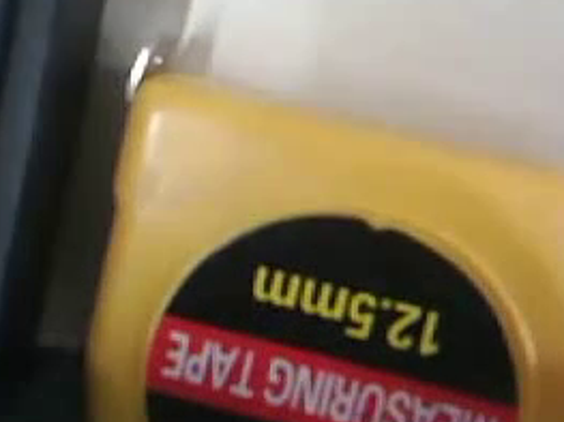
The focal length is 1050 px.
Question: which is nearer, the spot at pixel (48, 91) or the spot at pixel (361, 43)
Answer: spot at pixel (48, 91)

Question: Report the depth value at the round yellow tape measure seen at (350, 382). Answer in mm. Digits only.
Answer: 109

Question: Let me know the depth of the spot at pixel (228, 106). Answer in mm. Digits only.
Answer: 111

